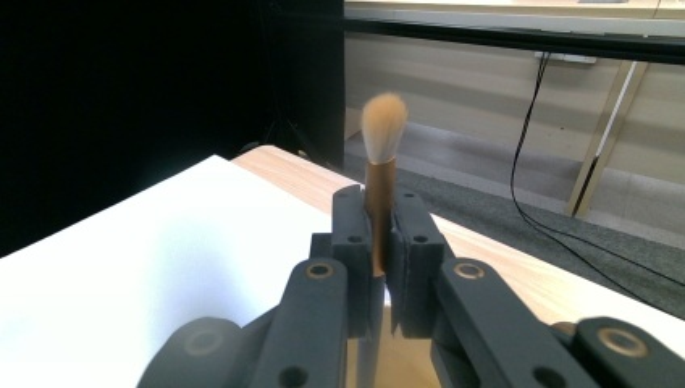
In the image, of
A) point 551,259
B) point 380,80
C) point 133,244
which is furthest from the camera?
point 380,80

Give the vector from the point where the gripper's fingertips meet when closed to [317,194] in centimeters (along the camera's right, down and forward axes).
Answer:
(-4.4, -0.4, 40.0)

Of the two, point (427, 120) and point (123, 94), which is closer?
point (123, 94)

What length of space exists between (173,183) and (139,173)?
716mm

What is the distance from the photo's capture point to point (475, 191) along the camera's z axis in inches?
61.58

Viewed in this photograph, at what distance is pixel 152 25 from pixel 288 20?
0.44 m

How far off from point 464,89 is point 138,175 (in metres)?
1.20

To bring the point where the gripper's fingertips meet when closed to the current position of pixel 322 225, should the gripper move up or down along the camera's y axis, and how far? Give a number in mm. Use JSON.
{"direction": "down", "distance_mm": 33}

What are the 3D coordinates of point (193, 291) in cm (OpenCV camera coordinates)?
(-15.2, 10.1, 35.8)

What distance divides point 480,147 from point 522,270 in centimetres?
154.1

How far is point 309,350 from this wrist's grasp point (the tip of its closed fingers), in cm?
6.7

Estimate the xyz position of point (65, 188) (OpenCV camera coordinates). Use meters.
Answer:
(-0.761, -0.013, 0.958)

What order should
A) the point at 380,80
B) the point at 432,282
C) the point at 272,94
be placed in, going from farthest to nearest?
the point at 380,80, the point at 272,94, the point at 432,282

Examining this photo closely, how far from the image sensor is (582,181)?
4.181ft

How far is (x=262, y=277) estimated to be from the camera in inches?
14.44

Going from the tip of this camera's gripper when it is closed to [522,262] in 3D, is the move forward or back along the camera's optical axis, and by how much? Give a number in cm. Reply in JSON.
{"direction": "forward", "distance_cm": 26.8}

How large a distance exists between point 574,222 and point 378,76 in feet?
3.27

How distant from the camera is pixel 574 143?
1.22m

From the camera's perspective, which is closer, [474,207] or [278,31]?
[278,31]

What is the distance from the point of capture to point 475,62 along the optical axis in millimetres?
1276

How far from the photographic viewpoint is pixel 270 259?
38.6cm

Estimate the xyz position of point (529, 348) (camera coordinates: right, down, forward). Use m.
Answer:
(0.026, 0.022, 0.049)

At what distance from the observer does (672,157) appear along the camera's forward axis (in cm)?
106.6

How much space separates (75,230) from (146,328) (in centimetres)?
22.4

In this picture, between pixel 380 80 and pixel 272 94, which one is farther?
pixel 380 80

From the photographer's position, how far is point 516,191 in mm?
1505

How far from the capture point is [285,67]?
1.36m
